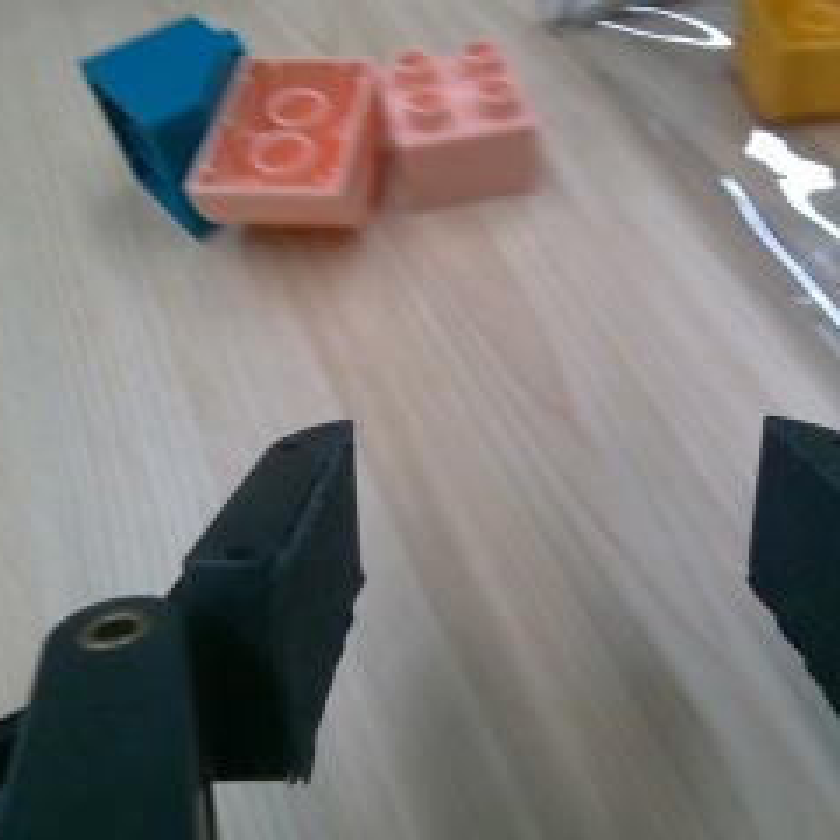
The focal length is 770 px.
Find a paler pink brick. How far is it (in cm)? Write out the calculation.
Pixel: (460, 117)
Edges: (449, 56), (475, 197)
Size in the image = √((475 − 449)² + (197 − 56)²) = 143 px
True size ≈ 3.5 cm
Depth = focal length × true size ÷ size in the image = 770 × 3.5 ÷ 143 = 18.8 cm
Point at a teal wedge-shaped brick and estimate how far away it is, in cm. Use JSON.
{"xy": [162, 96], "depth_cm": 15.9}
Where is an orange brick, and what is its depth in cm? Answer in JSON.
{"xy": [285, 145], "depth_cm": 16.6}
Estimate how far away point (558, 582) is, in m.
0.13
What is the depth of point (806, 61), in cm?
18.1
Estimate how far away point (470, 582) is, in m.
0.13
